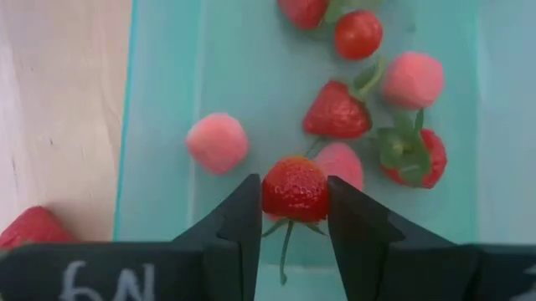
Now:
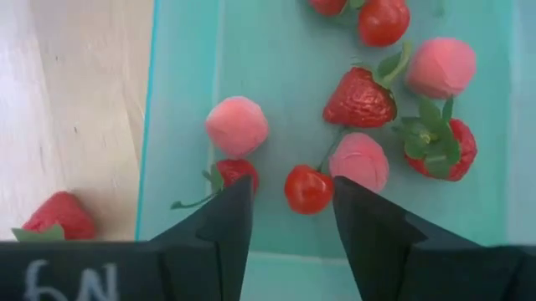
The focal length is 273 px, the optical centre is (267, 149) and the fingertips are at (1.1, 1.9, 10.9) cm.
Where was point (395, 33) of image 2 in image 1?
[369, 47]
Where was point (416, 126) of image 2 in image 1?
[390, 137]
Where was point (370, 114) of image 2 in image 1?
[347, 125]
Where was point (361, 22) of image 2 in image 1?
[337, 36]
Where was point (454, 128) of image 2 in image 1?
[425, 139]
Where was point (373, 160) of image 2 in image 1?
[350, 170]
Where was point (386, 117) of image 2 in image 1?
[362, 128]
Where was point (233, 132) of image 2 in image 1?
[214, 150]
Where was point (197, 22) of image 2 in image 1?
[177, 35]
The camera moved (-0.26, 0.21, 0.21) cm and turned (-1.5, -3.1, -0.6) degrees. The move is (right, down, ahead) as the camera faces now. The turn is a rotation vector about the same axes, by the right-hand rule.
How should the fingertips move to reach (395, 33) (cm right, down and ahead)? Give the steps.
In image 1: (369, 47)
Lens distortion: small
With the camera's turn undone = (369, 47) rotated by (1.5, 3.1, 0.6) degrees = (389, 38)
Disparity in x = 389 - 395 = -6 px, too small to triangulate
Depth by eye ≈ 13.7 cm
Right of the camera = (x - centre x) · depth / focal length = (395 - 267) · 13.7 / 273 = 6.4 cm
Down from the camera = (y - centre y) · depth / focal length = (33 - 149) · 13.7 / 273 = -5.8 cm
Offset = (right, down, depth) - fingertips = (6.4, -5.8, 13.7) - (1.1, 1.9, 10.9) = (5.3, -7.7, 2.8) cm
Would the fingertips close on that exact spot? no
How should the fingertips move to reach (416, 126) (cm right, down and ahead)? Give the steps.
In image 1: (390, 137)
Lens distortion: small
With the camera's turn undone = (390, 137) rotated by (1.5, 3.1, 0.6) degrees = (409, 131)
Disparity in x = 409 - 416 = -7 px, too small to triangulate
Depth by eye ≈ 13.5 cm
Right of the camera = (x - centre x) · depth / focal length = (416 - 267) · 13.5 / 273 = 7.4 cm
Down from the camera = (y - centre y) · depth / focal length = (126 - 149) · 13.5 / 273 = -1.1 cm
Offset = (right, down, depth) - fingertips = (7.4, -1.1, 13.5) - (1.1, 1.9, 10.9) = (6.3, -3.0, 2.6) cm
Would the fingertips close on that exact spot? no
